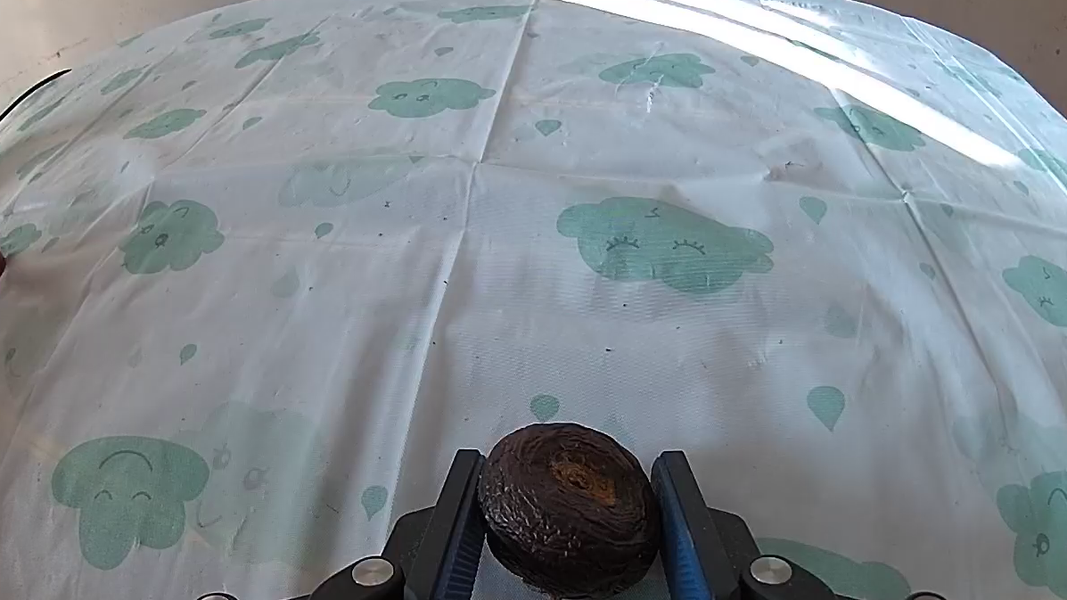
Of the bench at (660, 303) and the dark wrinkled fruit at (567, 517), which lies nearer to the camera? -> dark wrinkled fruit
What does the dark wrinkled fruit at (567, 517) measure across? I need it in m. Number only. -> 0.033
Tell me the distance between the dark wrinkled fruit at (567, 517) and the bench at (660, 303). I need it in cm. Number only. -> 8.4
